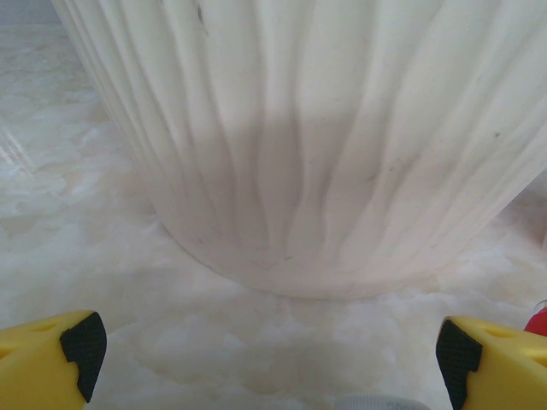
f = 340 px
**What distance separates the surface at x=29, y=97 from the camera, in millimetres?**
Approx. 281 millimetres.

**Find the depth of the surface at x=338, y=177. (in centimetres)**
Approx. 8.8 centimetres.

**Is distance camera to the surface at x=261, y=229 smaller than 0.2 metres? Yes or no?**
Yes.

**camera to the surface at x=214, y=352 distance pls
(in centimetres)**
Approx. 14.9 centimetres.

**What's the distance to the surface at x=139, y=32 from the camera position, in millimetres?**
Approx. 75 millimetres.

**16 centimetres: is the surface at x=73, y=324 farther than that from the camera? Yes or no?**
No.

